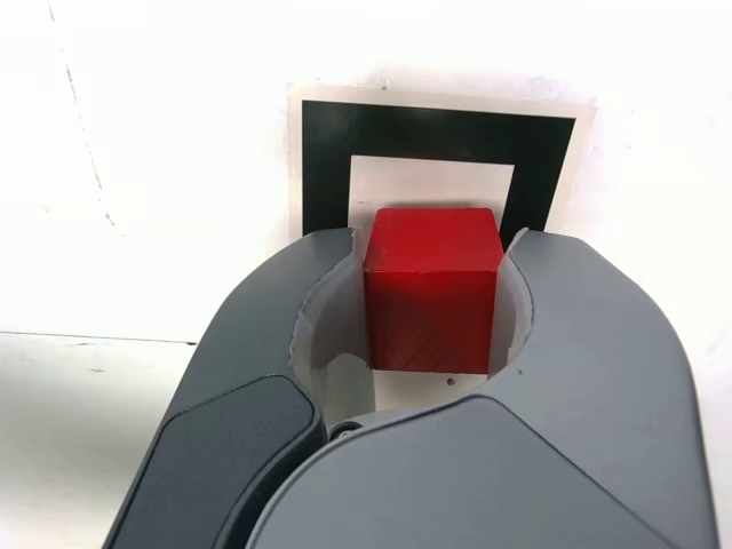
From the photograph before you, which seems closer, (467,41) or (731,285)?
(467,41)

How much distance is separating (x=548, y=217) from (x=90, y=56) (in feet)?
0.576

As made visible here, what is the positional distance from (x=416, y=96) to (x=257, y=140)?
5.9 cm

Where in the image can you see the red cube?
[432, 286]

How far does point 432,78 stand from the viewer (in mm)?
152

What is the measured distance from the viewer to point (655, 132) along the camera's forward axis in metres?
0.161

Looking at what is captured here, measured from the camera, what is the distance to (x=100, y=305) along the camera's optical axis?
0.651 feet

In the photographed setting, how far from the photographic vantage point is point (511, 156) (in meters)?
0.166

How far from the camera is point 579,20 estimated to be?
0.143 m

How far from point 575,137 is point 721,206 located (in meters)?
0.070

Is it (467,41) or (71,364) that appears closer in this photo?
(467,41)

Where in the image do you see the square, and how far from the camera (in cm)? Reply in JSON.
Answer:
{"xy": [325, 159], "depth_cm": 16.6}

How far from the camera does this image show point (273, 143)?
0.163m

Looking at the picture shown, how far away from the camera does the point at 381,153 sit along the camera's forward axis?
0.541 ft

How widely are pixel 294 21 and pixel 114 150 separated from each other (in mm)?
81

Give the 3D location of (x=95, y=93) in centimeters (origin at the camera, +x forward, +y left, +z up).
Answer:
(15.4, 9.3, 6.3)

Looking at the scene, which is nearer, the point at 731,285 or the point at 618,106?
the point at 618,106

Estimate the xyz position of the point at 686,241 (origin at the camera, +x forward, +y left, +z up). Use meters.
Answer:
(0.183, -0.135, 0.014)

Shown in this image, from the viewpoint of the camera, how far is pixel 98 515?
27.7 centimetres
